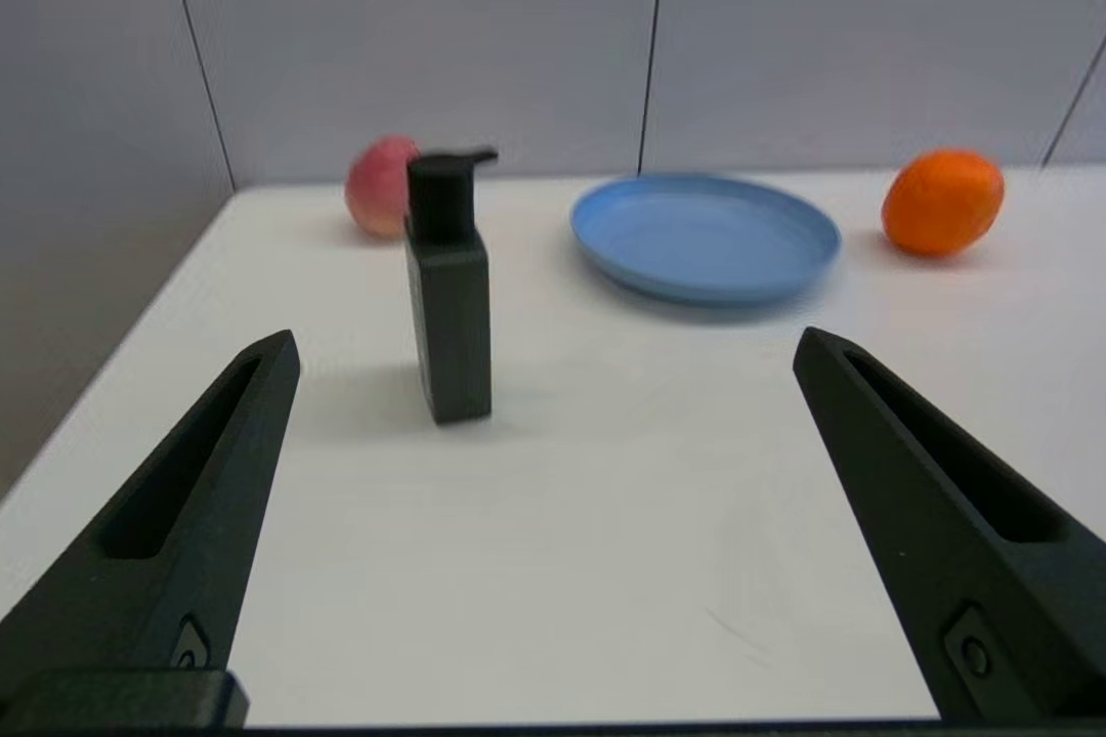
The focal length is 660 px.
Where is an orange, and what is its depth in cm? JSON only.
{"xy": [949, 187], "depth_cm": 46.8}
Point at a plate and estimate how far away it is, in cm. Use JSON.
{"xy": [713, 242], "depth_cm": 52.5}
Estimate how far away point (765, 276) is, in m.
0.48
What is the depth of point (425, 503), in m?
0.32
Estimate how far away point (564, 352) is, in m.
0.42
